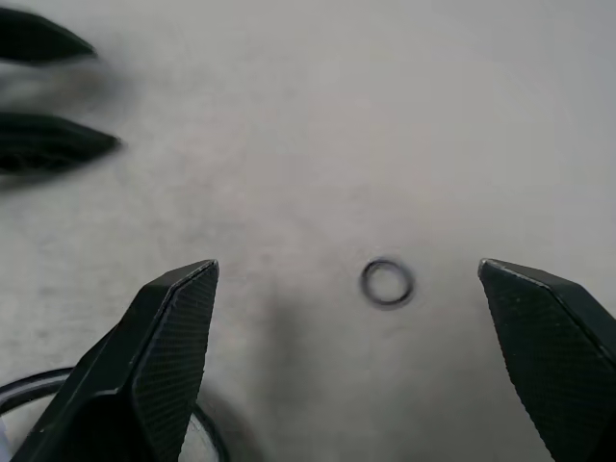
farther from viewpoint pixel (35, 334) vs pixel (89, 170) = pixel (89, 170)
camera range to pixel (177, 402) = 71 millimetres
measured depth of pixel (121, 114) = 194 millimetres
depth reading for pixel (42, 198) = 163 millimetres
